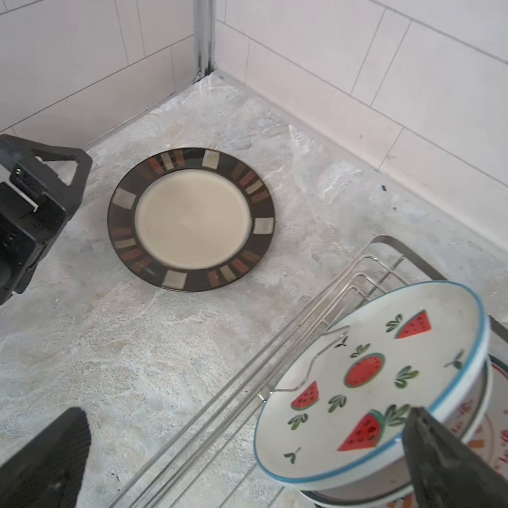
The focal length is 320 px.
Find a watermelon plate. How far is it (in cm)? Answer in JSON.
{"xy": [371, 376], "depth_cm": 24.1}
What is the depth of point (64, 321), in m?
0.379
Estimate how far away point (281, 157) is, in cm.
53.3
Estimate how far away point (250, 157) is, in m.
0.527
